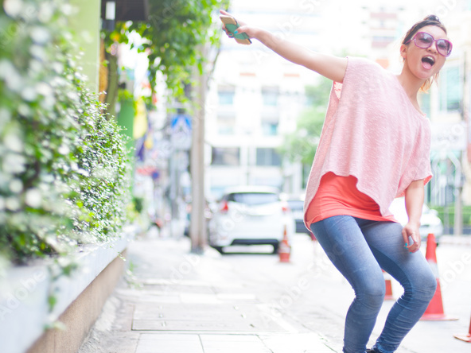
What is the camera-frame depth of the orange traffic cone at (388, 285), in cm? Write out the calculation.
Edges: (385, 271), (386, 300)
Actual size across the line of sight ≈ 31.9 cm
Size in pixels = sqrt((386 - 385)^2 + (300 - 271)^2) = 29 px
Focal length ≈ 700 px
Depth = focal length * actual size / size in pixels = 700 * 31.9 / 29 = 770.0 cm
